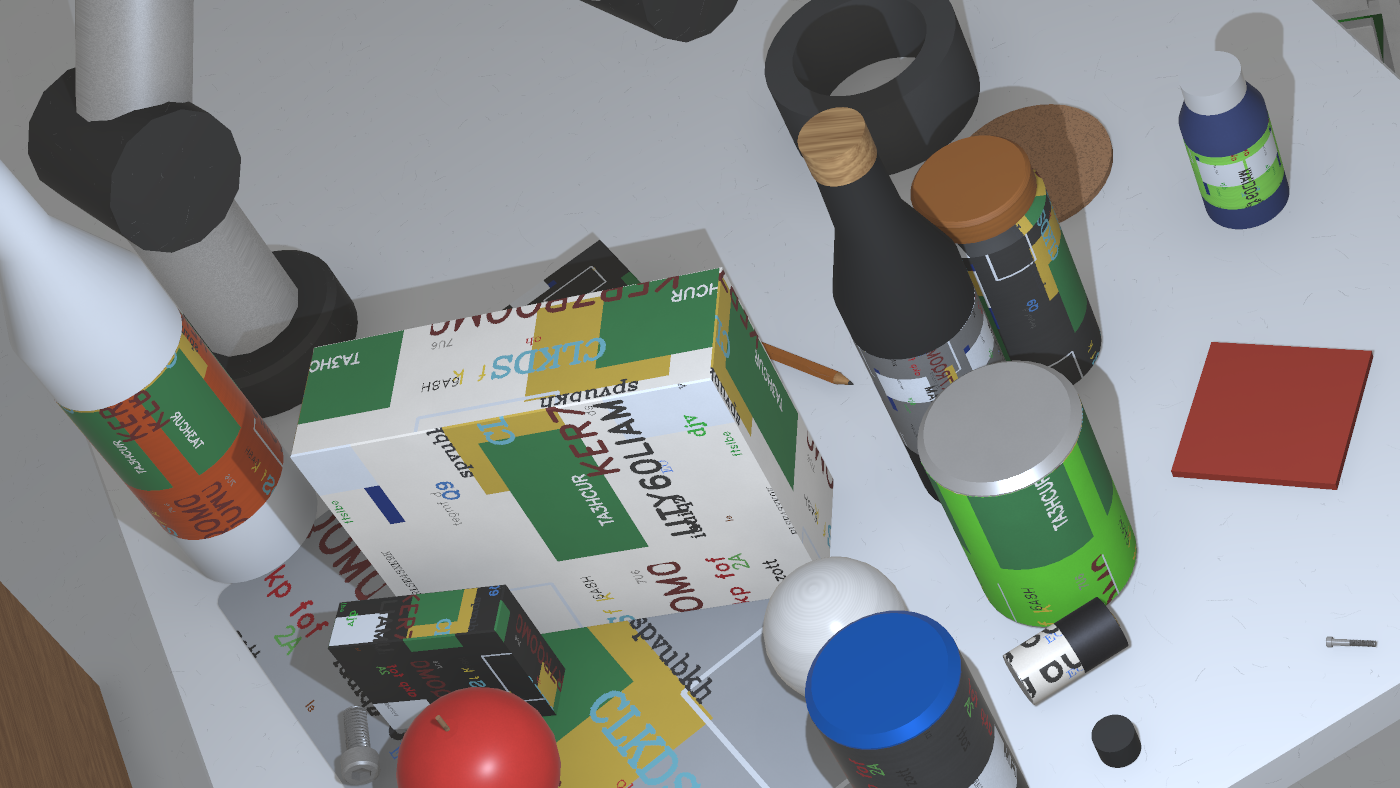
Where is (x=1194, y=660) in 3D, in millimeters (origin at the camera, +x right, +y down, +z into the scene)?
(218, 118, 1175)

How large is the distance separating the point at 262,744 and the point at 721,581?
0.837 feet

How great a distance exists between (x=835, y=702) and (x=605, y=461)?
7.42 inches

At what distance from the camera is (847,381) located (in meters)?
1.346

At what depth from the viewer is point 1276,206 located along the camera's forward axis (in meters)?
1.317

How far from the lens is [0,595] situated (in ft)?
8.124

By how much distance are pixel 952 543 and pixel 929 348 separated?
121 mm

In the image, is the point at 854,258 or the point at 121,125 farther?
the point at 121,125

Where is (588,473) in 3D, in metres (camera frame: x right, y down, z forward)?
(-0.051, 0.036, 1.214)

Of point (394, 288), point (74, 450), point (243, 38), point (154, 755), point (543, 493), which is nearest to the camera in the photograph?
point (543, 493)

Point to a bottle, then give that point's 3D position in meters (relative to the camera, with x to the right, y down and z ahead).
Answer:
(1230, 143), at (0.255, -0.120, 1.278)

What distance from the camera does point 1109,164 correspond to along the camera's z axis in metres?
1.378

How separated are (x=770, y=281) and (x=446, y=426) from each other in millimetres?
279

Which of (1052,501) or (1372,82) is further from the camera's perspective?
(1372,82)

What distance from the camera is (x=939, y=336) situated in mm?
1183

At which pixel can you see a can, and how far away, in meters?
(1027, 491), 1.135 meters

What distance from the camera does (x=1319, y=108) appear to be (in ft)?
4.449

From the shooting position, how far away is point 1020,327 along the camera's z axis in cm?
125.4

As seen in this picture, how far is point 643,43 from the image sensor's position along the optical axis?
5.190 feet
